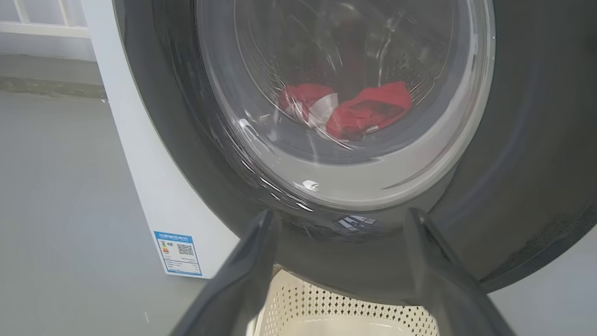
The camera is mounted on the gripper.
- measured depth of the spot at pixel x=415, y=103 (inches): 17.0
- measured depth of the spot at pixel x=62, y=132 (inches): 47.1
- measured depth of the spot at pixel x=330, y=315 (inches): 22.9
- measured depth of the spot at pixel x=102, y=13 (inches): 15.6
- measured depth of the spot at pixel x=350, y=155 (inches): 18.0
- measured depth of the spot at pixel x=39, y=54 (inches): 60.0
